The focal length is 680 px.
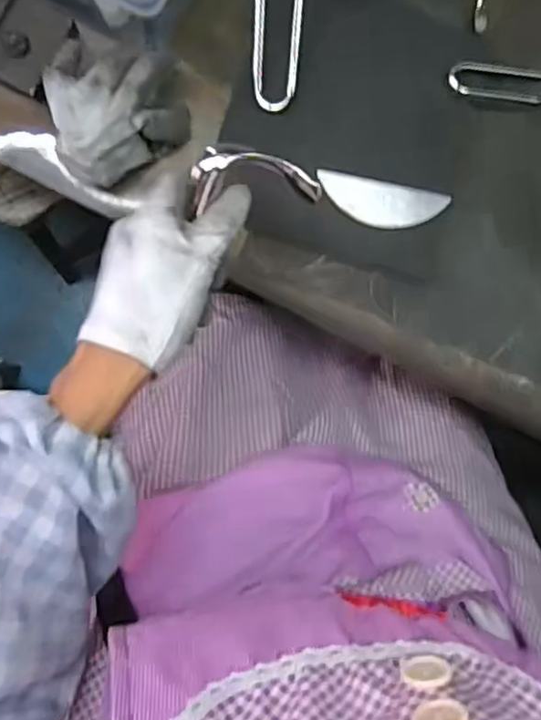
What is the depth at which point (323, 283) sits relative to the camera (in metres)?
0.505

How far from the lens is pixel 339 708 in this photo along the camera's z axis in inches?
10.50

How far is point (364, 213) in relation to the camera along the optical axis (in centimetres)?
49.1

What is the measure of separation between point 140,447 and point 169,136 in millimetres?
247

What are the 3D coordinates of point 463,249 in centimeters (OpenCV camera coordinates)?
(15.0, -8.6, 50.8)

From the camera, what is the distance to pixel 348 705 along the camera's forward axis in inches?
10.55

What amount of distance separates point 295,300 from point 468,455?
233 millimetres

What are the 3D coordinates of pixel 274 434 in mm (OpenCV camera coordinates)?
(4, 61, 571)

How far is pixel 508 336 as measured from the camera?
518 mm

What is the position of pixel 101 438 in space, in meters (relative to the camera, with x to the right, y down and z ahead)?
(-0.087, 0.040, 0.365)

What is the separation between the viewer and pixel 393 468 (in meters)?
0.488

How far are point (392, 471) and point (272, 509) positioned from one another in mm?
89

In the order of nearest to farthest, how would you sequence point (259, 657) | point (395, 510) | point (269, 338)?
point (259, 657) → point (395, 510) → point (269, 338)

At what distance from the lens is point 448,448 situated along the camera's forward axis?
0.612m

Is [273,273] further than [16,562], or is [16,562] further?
[273,273]

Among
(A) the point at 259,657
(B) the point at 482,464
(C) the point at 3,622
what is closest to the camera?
(A) the point at 259,657

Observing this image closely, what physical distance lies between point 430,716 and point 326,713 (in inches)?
1.69

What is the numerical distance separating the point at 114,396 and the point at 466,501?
340 mm

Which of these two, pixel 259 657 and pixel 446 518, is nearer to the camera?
pixel 259 657

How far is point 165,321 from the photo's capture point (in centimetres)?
35.4

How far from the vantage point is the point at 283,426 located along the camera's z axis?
0.577 m

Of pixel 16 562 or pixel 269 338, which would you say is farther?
pixel 269 338

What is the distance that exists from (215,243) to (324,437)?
0.262 m
